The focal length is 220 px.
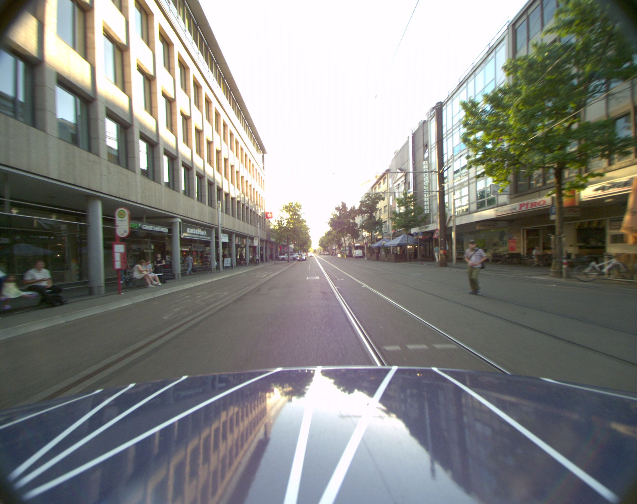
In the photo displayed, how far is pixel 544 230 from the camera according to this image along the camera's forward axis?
52.0 feet

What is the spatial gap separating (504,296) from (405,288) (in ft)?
11.0

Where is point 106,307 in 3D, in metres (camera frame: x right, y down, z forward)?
(-6.55, 1.62, 6.86)

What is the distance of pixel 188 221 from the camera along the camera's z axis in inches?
581

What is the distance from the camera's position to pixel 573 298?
21.9 feet

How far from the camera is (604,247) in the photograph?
1128 centimetres

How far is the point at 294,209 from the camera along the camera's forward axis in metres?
40.5

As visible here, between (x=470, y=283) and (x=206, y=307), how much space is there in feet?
28.9

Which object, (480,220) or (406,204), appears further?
(406,204)

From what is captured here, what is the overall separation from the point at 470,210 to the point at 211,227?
916 inches

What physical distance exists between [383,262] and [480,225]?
12.5m

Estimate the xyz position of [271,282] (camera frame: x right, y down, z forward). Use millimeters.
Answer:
(-2871, 1652, 13319)

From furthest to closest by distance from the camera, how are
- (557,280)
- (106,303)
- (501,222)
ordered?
(501,222) → (557,280) → (106,303)

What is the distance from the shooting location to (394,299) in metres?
7.60

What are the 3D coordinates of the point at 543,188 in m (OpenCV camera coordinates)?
(14.06, -4.15, 14.07)

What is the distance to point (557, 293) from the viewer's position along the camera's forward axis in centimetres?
747

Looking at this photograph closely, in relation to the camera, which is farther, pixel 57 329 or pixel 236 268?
pixel 236 268

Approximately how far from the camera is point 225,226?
816 inches

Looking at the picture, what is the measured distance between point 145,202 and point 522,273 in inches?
782

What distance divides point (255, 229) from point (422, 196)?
23239 mm

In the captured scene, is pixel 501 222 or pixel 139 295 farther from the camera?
pixel 501 222

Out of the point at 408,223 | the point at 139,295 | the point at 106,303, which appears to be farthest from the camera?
the point at 408,223

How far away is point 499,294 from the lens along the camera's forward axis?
757cm
